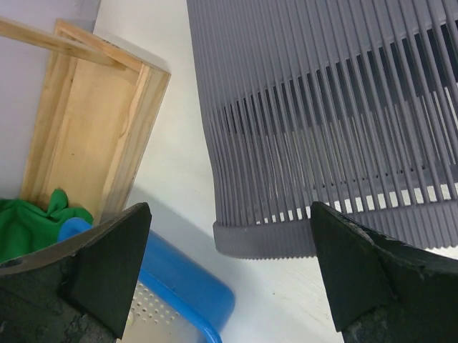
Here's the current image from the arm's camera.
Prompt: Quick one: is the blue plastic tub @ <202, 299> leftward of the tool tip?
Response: Yes

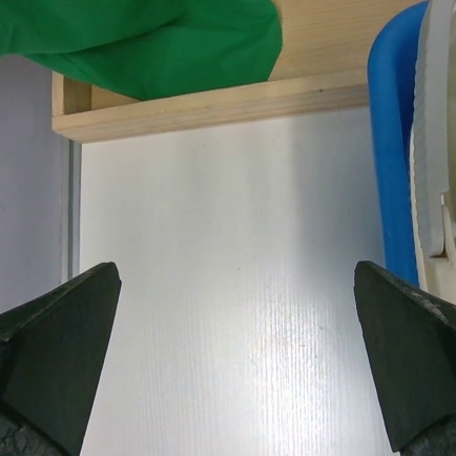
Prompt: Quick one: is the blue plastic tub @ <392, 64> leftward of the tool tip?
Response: No

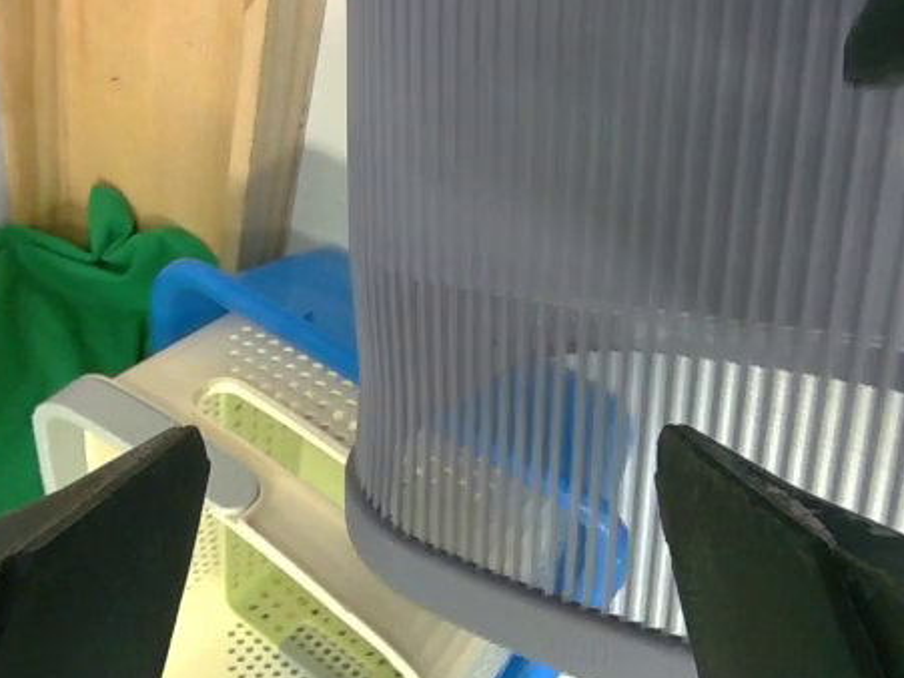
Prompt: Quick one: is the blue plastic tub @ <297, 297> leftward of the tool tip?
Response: Yes

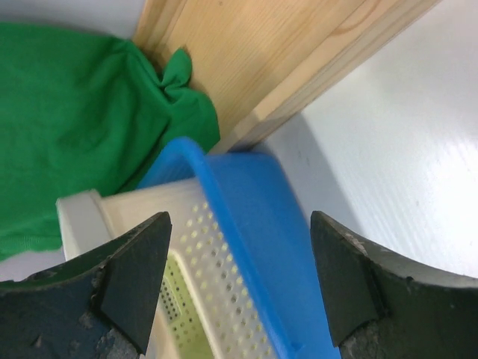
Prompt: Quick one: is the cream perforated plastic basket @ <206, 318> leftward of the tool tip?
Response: Yes

